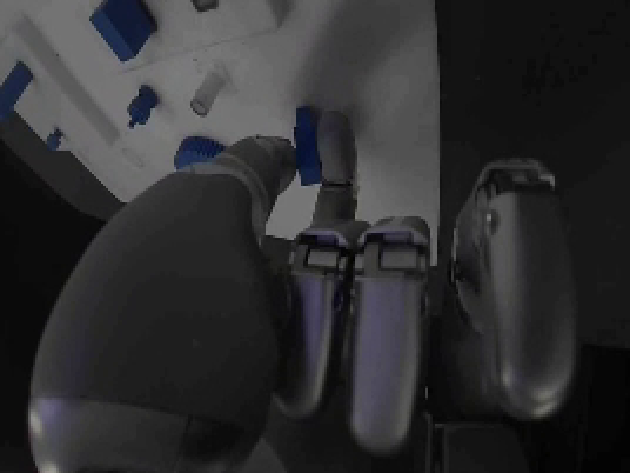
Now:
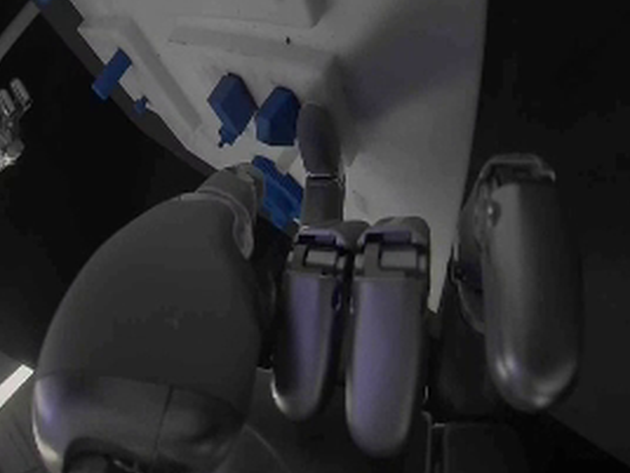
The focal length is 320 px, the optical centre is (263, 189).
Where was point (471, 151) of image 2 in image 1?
out of view
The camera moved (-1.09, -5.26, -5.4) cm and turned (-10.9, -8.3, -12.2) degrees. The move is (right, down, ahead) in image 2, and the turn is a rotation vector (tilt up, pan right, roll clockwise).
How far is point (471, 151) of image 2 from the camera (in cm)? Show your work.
In image 1: out of view, so can't triangulate
Estimated depth ≈ 9.6 cm
